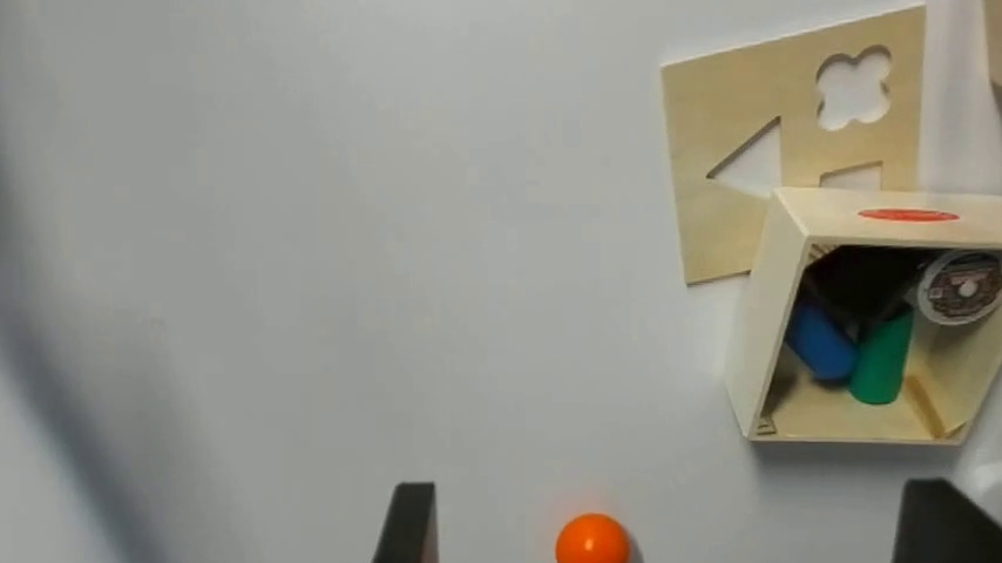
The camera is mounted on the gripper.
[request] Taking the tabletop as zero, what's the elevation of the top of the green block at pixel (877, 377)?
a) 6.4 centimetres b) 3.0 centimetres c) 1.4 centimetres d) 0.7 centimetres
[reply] b
